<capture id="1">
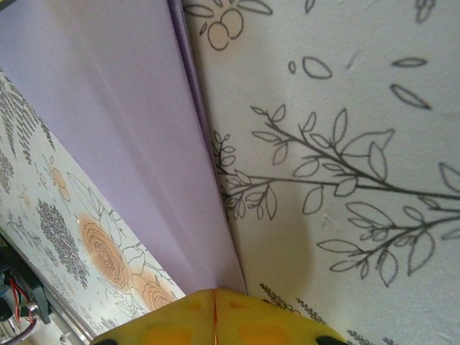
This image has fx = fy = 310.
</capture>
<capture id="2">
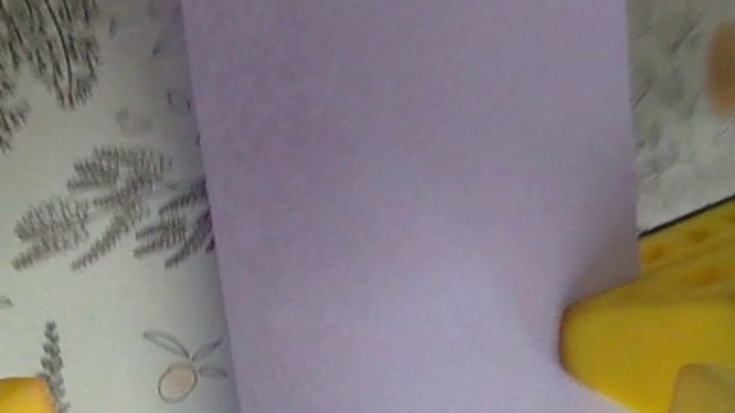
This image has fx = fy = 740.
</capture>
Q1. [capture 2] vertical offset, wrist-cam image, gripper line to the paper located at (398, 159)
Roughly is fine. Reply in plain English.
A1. To line the gripper up with the paper located at (398, 159) in its own frame, it must move 11 mm up.

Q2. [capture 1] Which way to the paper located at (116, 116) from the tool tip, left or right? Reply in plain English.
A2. To center on the paper located at (116, 116), the arm must translate left.

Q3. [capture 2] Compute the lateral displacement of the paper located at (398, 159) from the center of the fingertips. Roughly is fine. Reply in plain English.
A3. The left-right offset of the paper located at (398, 159) with respect to the end effector is 7 mm right.

